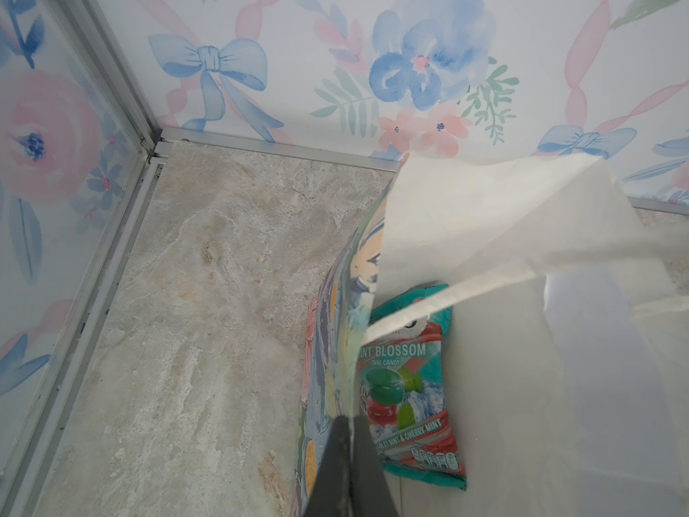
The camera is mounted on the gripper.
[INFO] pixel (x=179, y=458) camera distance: 28 centimetres
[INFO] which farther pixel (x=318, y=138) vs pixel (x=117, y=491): Pixel (x=318, y=138)
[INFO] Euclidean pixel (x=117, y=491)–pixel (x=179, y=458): 5 centimetres
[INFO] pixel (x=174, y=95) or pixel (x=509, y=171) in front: Pixel (x=509, y=171)
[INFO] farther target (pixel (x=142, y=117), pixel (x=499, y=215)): Pixel (x=142, y=117)
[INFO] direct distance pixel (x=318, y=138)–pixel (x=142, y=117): 25 centimetres
